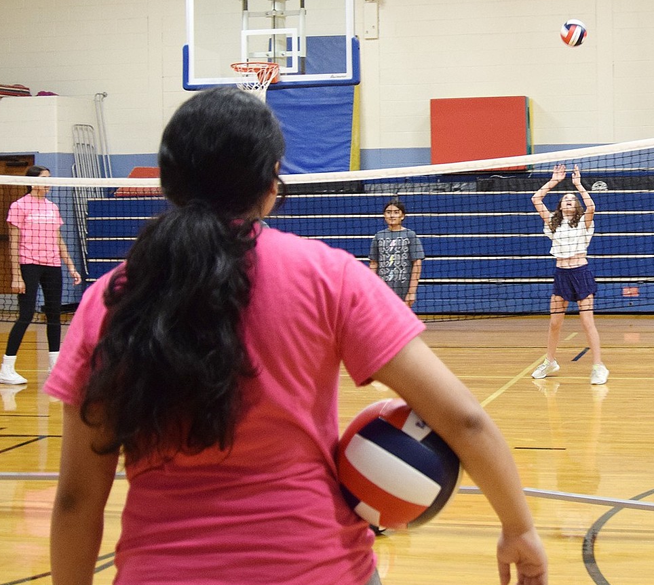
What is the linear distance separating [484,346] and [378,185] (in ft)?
12.7

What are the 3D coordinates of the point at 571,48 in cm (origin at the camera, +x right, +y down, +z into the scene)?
(334, -334, 1282)

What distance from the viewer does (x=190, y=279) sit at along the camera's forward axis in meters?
1.18

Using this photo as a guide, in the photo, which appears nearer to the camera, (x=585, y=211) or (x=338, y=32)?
(x=585, y=211)

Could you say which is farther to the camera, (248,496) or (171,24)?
(171,24)

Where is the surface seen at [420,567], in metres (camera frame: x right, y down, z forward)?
(0.33, 0.98, 3.33)

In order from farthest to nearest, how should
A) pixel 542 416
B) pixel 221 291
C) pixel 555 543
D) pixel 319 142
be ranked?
pixel 319 142 → pixel 542 416 → pixel 555 543 → pixel 221 291

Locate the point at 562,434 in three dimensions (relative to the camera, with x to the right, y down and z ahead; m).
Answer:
(1.39, 0.84, 5.54)

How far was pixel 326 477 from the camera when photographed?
128 centimetres

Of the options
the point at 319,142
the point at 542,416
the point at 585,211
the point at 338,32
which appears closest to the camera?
the point at 542,416

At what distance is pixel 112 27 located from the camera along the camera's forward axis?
557 inches

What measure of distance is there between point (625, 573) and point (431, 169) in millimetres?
3052

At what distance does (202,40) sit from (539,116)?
4924mm

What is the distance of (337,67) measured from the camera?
37.8ft

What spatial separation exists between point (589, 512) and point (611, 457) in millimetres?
1013

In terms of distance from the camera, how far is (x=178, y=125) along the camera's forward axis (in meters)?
1.28

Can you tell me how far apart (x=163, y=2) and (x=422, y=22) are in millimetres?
3883

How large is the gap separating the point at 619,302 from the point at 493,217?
1952 millimetres

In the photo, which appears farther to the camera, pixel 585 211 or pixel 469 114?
pixel 469 114

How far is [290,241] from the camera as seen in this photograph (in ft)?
4.11

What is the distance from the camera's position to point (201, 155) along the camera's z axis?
1264mm

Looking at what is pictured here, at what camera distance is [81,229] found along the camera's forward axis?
1323cm

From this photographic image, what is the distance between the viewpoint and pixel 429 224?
12.4m
